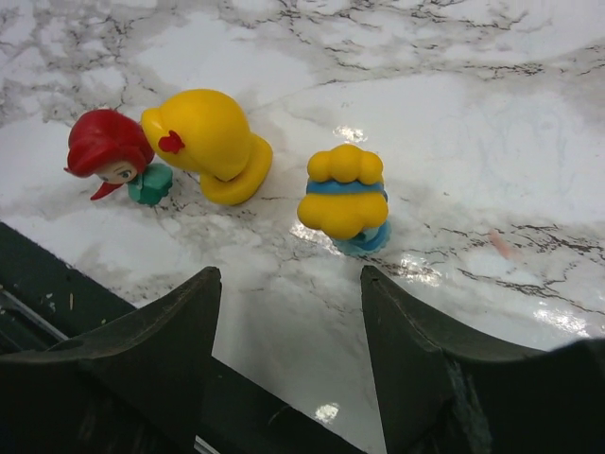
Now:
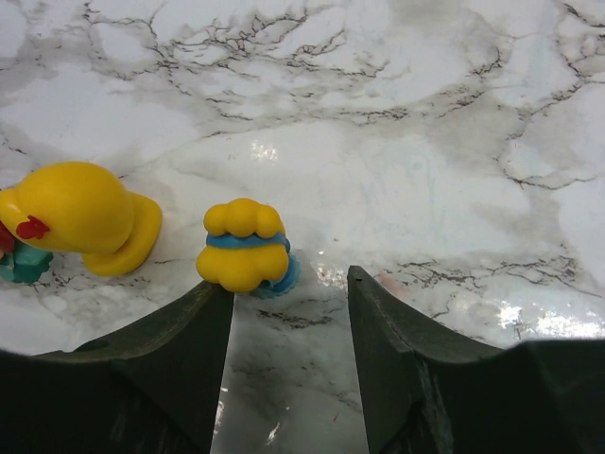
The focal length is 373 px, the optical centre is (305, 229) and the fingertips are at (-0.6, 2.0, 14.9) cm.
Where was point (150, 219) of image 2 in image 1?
[262, 157]
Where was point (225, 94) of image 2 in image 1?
[344, 43]
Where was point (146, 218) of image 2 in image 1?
[259, 155]
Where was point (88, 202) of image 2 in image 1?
[218, 126]
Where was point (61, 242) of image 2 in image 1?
[191, 160]
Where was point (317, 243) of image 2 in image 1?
[424, 195]
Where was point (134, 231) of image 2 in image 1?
[248, 164]
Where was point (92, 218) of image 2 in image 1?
[219, 142]
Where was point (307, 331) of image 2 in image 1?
[405, 279]
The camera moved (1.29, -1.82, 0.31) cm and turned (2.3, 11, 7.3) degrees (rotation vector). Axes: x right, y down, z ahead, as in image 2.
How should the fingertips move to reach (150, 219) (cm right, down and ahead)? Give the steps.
Match in image 1: (262, 157)
Lens distortion: small
Corrected for the turn = (262, 157) rotated by (-2.3, -11, -7.3) degrees = (179, 181)
Disparity in y = 181 − 219 = -38 px
Pixels from centre = 181 − 229 = -48 px
Depth = (focal length × move down − pixels from centre × move ahead) / disparity = (373 × (-1.82) − (-48) × 0.31) / (-38) = (-678.86 − (-14.88)) / (-38) = -663.98 / (-38) = 17.5 cm
Right of the camera = (x − centre x) × depth / focal length = (150 − 305) × 17.5 / 373 = -7.3 cm
Down from the camera = (y − centre y) × depth / focal length = (219 − 229) × 17.5 / 373 = -0.5 cm
From the fingertips = (right, down, depth) − fingertips = (-7.3, -0.5, 17.5) − (-0.6, 2.0, 14.9) = (-6.7, -2.5, 2.6) cm
Between the fingers? no
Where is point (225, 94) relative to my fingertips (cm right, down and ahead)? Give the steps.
Match in image 1: (344, 43)
Lens distortion: small
Corrected for the turn = (344, 43) rotated by (-2.3, -11, -7.3) degrees = (250, 62)
Disparity in y = 62 − 94 = -32 px
Pixels from centre = 62 − 229 = -167 px
Depth = (focal length × move down − pixels from centre × move ahead) / disparity = (373 × (-1.82) − (-167) × 0.31) / (-32) = (-678.86 − (-51.77)) / (-32) = -627.09 / (-32) = 19.6 cm
Right of the camera = (x − centre x) × depth / focal length = (225 − 305) × 19.6 / 373 = -4.2 cm
Down from the camera = (y − centre y) × depth / focal length = (94 − 229) × 19.6 / 373 = -7.1 cm
From the fingertips = (right, down, depth) − fingertips = (-4.2, -7.1, 19.6) − (-0.6, 2.0, 14.9) = (-3.6, -9.1, 4.7) cm
Between the fingers? no
